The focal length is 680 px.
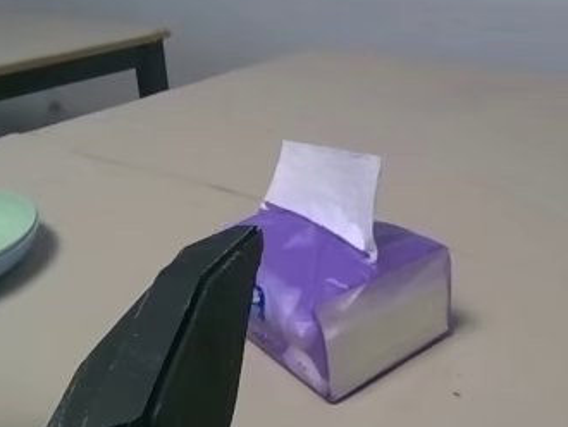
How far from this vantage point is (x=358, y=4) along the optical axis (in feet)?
5.47

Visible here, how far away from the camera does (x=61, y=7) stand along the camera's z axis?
2.38 meters

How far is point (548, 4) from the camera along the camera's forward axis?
1374mm

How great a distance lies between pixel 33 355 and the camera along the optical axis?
0.44 meters

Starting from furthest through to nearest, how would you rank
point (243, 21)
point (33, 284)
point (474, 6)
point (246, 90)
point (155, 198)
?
point (243, 21)
point (474, 6)
point (246, 90)
point (155, 198)
point (33, 284)

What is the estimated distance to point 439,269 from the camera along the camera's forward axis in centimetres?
39.6

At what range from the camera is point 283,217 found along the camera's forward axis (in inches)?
17.21

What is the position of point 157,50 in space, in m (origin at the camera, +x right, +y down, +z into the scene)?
(-0.283, -0.375, 1.609)

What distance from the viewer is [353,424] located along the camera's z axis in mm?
360

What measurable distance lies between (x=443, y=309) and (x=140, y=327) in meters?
0.33

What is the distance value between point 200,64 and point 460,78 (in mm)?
1180

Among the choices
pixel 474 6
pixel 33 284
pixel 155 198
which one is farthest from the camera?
pixel 474 6

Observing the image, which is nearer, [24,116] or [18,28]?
[18,28]

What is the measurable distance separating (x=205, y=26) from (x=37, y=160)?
1.32m

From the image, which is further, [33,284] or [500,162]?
[500,162]

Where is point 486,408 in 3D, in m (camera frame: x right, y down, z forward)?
(0.109, 0.104, 0.362)

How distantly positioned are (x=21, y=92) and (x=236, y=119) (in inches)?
26.22

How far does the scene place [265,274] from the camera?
40.0 centimetres

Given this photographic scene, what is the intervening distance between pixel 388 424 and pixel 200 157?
0.47 metres

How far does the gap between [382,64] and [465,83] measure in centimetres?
19.7

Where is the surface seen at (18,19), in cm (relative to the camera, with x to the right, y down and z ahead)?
(-69.1, -51.3, 188.9)

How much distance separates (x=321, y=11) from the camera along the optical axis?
5.733 feet

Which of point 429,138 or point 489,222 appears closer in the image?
point 489,222
